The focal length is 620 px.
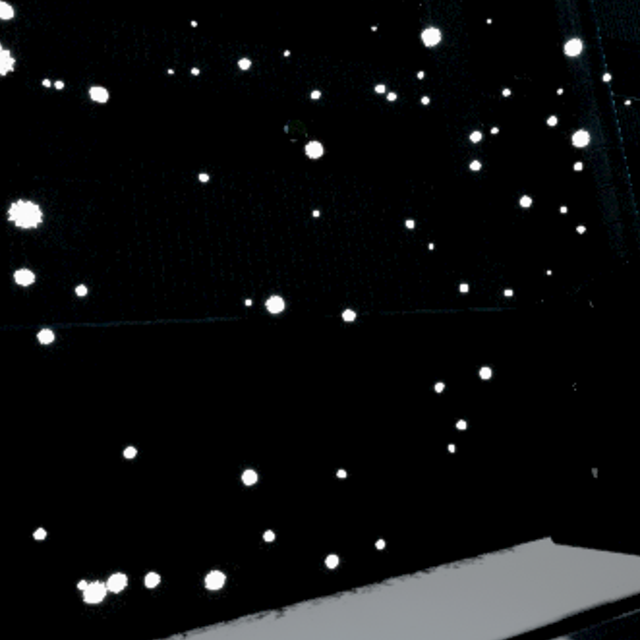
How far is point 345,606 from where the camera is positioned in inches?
374

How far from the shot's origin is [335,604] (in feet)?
31.9

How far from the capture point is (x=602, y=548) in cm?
596

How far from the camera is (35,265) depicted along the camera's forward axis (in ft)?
35.0

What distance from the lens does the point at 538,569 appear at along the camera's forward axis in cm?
946

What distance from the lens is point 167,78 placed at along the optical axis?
12.3 m

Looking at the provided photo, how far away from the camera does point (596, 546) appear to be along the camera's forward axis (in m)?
6.10

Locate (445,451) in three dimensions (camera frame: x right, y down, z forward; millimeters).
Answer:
(2625, 2682, 12065)

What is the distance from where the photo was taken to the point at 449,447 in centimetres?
1206

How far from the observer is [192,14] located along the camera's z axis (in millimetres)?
12904
